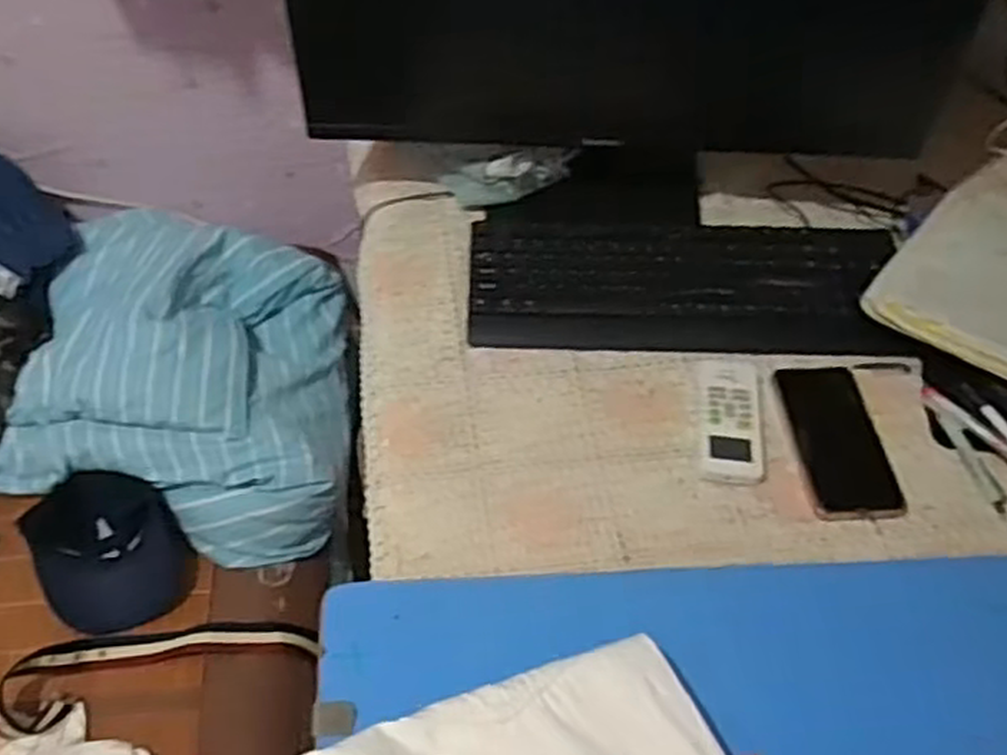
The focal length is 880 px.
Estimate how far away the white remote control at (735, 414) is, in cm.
80.2
